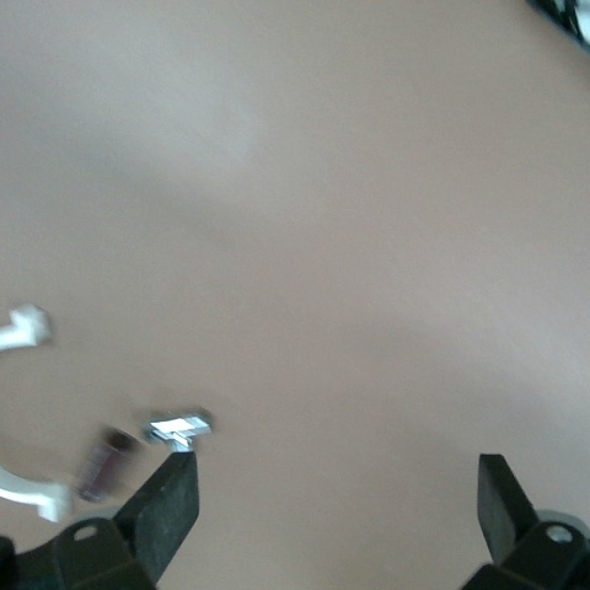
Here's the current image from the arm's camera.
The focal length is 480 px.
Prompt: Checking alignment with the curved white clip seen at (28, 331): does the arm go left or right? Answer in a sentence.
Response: In this image, the curved white clip seen at (28, 331) sits on the gripper's left.

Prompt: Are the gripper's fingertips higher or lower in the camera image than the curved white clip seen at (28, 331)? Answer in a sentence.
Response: The gripper's fingertips are lower in the camera image.

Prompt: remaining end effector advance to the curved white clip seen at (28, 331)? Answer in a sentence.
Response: In the pointing direction, the distance still to close between the jaws and the curved white clip seen at (28, 331) is 25.8 cm.

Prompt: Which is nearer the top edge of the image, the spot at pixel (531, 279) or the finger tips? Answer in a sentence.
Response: The spot at pixel (531, 279) is nearer the top of the image than the finger tips.

